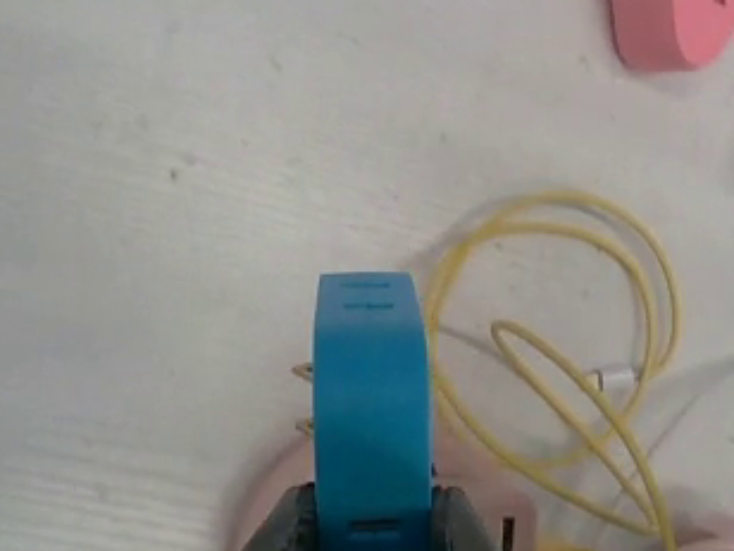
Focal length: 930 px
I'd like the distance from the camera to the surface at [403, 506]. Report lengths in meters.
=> 0.125 meters.
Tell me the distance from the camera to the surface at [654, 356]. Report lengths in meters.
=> 0.364 meters.
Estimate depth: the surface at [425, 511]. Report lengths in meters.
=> 0.126 meters.
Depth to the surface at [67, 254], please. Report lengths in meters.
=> 0.289 meters.
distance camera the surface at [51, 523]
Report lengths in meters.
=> 0.290 meters.
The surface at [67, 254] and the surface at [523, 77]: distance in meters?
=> 0.169 meters.
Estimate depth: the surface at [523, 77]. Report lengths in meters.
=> 0.341 meters.
